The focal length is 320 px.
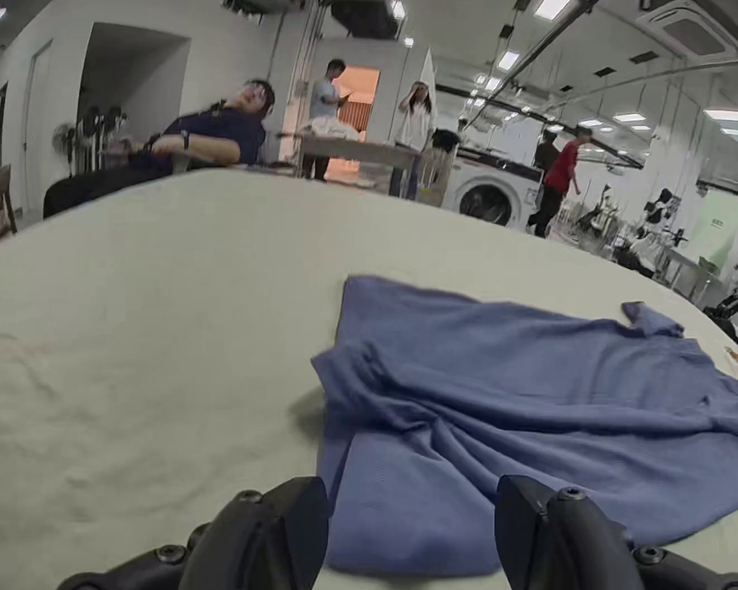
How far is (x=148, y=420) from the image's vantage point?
6.36 inches

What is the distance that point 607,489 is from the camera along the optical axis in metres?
0.14

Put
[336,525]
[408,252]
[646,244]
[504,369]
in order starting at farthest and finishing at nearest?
[646,244]
[408,252]
[504,369]
[336,525]

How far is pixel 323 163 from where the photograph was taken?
12.832 ft

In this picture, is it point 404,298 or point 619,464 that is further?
point 404,298

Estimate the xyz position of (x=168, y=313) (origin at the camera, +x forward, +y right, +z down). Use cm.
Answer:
(26.4, -18.9, 1.1)

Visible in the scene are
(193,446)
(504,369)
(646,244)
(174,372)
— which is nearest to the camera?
(193,446)

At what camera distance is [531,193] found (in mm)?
1843

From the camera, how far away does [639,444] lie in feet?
0.60

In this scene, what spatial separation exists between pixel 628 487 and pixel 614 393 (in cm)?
12.7

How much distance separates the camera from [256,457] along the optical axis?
0.517 feet

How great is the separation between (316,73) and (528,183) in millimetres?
6239

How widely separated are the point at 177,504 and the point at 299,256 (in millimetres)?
337

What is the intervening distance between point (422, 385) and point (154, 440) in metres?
0.18

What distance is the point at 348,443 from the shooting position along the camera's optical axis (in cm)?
17.4

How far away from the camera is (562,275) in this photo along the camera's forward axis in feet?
1.97

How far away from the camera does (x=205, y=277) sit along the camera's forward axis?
1.092 feet

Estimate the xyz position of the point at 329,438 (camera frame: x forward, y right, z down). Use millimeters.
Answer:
(176, -25, 85)

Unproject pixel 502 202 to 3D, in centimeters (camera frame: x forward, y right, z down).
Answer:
(196.7, 87.7, -64.7)

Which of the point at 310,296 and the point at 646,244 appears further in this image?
the point at 646,244

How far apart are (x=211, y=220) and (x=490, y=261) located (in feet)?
1.67

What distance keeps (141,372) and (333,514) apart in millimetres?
174

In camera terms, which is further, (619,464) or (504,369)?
(504,369)
